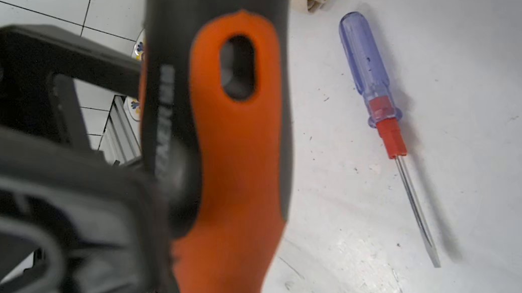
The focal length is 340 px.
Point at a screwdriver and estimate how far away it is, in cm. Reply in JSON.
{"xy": [372, 82], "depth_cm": 23.1}
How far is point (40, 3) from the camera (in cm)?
55.2
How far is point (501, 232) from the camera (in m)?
0.177
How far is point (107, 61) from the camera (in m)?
0.105
